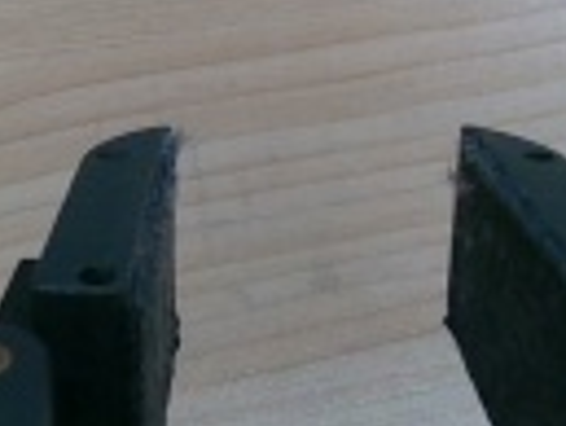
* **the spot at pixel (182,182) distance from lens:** 0.195 m
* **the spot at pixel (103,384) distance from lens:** 0.078 m
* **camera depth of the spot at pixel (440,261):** 0.187 m
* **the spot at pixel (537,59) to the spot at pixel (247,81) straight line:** 0.066 m
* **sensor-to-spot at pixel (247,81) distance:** 0.212 m
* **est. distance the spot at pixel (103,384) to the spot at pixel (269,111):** 0.135 m
